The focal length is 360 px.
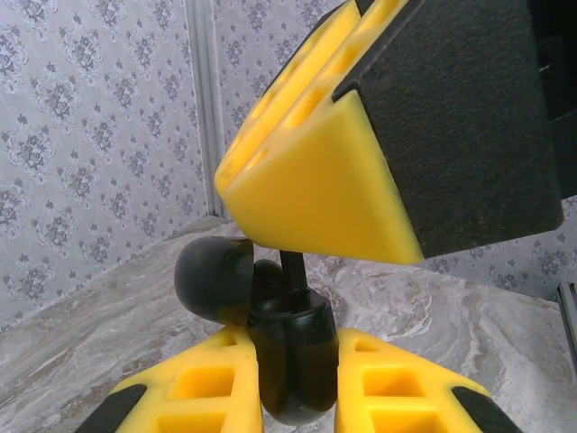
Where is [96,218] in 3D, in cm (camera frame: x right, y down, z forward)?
(-34.8, 0.3, 62.1)

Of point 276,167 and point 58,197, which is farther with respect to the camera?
point 58,197

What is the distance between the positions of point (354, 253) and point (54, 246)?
634mm

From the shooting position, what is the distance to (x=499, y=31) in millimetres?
54

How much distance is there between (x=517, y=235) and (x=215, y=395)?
0.07 m

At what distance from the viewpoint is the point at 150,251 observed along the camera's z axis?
69.9 cm

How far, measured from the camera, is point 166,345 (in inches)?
18.77

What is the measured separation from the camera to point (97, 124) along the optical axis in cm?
59.1

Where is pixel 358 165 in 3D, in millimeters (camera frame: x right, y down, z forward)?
(11, -9, 59)

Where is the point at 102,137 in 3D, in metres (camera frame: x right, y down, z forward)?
(-0.328, -0.137, 0.604)

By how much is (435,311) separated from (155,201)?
56.8 cm

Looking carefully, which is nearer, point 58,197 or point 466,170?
point 466,170

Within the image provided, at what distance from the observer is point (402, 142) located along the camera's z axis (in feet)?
0.19

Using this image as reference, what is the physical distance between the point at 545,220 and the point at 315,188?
4.7cm

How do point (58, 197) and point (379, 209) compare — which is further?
point (58, 197)

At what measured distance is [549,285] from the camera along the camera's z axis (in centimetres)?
61.6

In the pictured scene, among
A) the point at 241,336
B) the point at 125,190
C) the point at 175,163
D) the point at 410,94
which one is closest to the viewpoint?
the point at 410,94

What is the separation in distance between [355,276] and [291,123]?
571 millimetres

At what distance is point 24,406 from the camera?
39.4cm

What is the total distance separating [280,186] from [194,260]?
28mm

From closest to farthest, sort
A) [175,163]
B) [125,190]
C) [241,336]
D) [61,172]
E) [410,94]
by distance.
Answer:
[410,94]
[241,336]
[61,172]
[125,190]
[175,163]

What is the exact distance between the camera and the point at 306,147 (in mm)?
61

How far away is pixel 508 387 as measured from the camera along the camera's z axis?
1.360 feet
